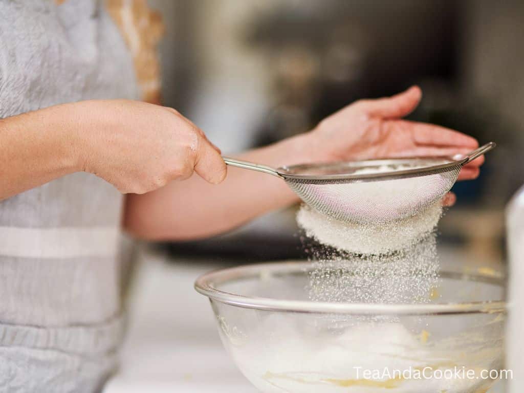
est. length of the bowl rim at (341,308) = 9.6 inches
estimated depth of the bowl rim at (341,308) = 25.9 inches
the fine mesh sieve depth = 30.2 inches
